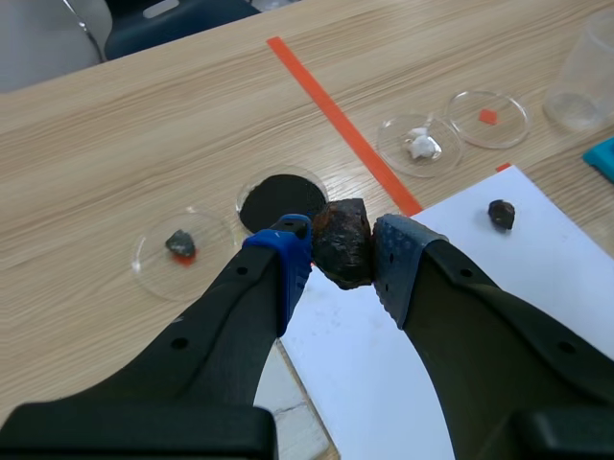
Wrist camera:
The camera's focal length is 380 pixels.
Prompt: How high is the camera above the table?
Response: It's 0.306m up.

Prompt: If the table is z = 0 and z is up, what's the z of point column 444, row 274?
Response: Its height is 0.213m.

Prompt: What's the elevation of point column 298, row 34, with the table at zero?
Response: Its height is 0.000m.

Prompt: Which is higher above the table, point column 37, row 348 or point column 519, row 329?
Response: Point column 519, row 329 is higher.

